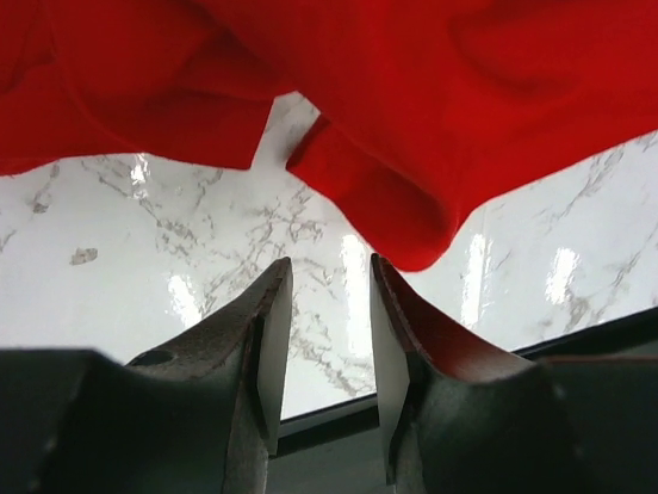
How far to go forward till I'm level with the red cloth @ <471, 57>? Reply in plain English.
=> Measured along the approach axis, the fingertips are short of the red cloth @ <471, 57> by 5.4 cm.
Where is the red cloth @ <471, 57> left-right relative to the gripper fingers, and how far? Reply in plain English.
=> Centering the tool tip on the red cloth @ <471, 57> calls for a sideways translation of 4.7 cm right.
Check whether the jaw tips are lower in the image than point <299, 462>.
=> No.
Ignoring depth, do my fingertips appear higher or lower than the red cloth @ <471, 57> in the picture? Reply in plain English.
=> In the picture, the fingertips appear lower than the red cloth @ <471, 57>.
